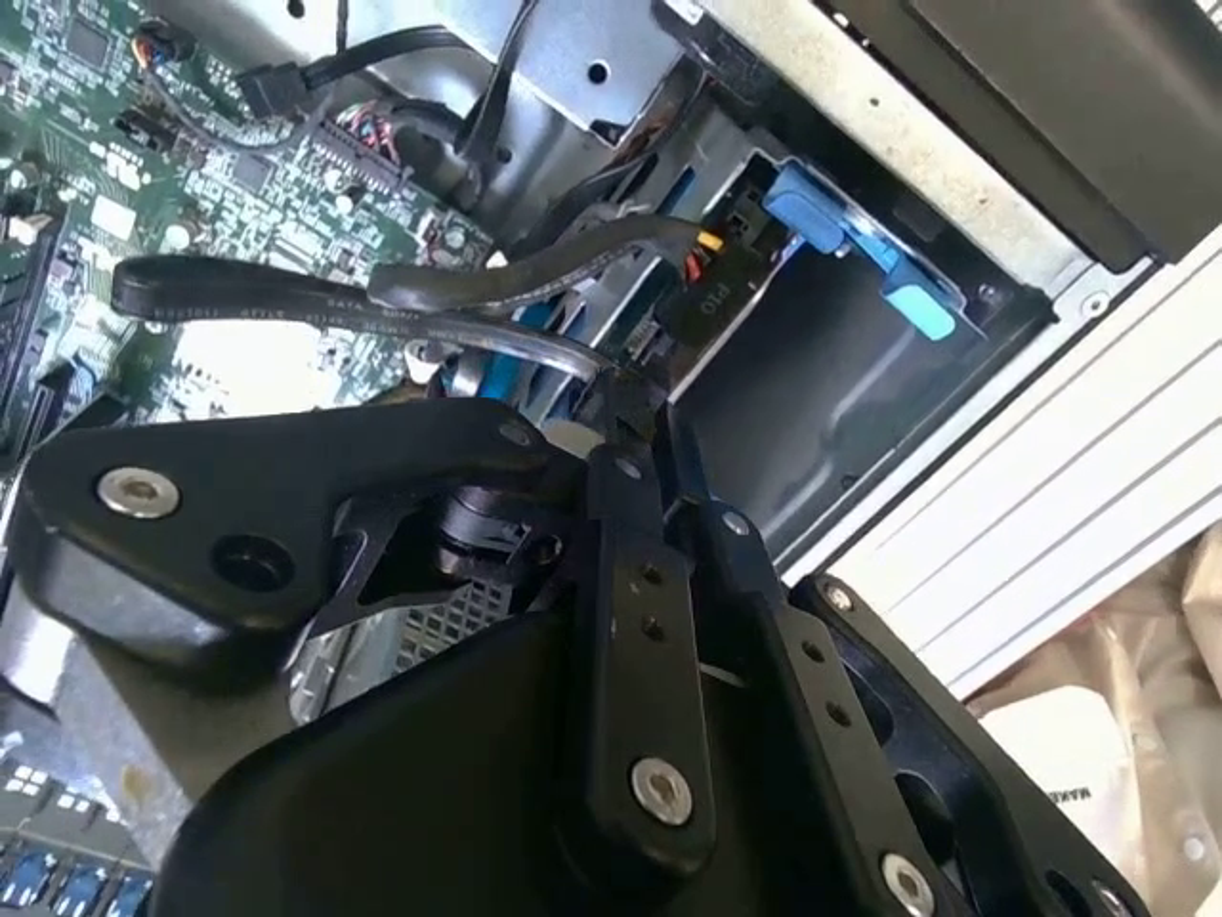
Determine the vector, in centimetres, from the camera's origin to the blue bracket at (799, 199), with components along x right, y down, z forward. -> [3.6, -4.9, 14.2]
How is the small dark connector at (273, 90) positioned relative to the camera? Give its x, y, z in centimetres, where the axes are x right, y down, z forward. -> [-10.3, -11.3, 23.1]
